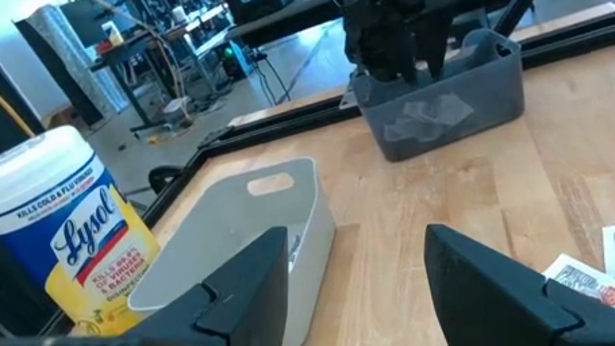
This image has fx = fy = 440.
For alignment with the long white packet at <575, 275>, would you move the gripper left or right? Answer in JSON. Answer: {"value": "right"}
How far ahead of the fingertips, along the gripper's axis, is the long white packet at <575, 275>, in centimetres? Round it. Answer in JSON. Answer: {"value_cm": 16}
